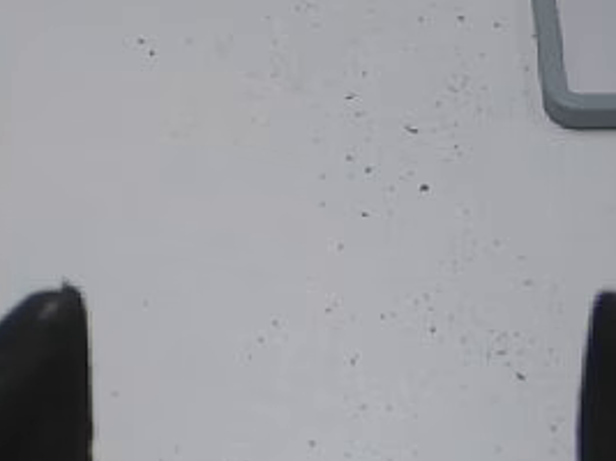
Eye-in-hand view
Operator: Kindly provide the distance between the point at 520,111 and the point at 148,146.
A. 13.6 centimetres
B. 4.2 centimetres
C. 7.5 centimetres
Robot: A
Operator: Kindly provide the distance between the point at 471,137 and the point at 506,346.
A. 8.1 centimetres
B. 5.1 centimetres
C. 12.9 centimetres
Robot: A
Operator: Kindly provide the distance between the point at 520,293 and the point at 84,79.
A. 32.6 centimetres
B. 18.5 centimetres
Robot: B
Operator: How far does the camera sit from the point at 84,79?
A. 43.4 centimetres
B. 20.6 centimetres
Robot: A
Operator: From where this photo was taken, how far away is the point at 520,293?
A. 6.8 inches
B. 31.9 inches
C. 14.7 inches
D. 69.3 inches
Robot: C
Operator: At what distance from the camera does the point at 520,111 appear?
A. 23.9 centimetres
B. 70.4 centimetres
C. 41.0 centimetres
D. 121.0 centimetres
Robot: C
